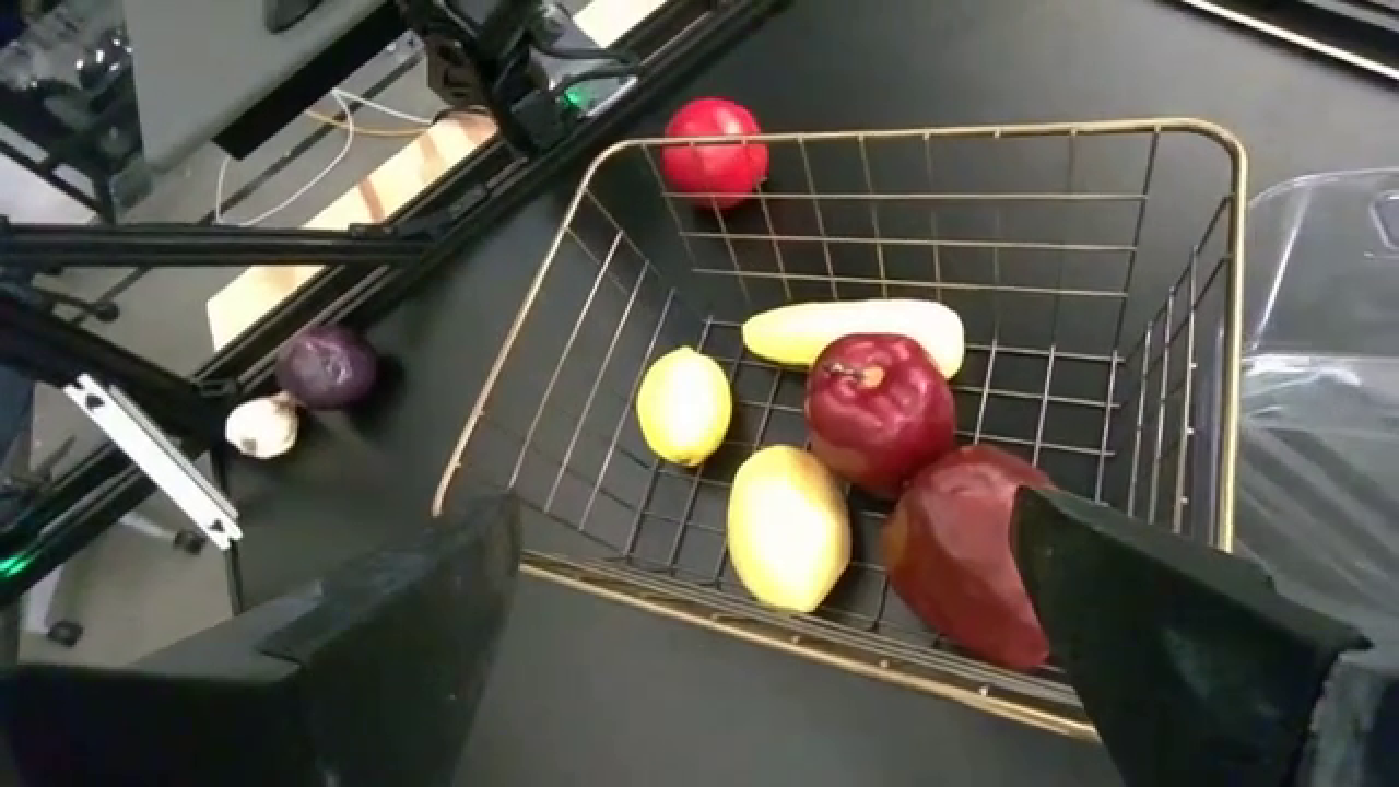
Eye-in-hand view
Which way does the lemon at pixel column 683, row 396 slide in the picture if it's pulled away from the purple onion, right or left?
right
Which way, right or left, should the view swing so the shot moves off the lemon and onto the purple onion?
left
